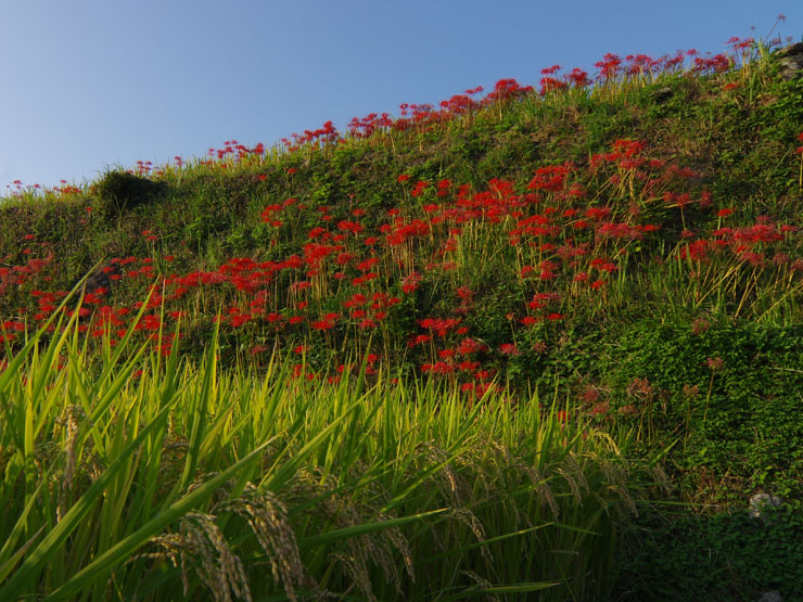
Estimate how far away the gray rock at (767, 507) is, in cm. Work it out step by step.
Edges: (748, 504), (782, 504)
Real size ≈ 20.5 cm
Apparent size = 782 − 748 = 34 px
Focal length ≈ 650 px
Distance = focal length × real size ÷ apparent size = 650 × 20.5 ÷ 34 = 391.9 cm
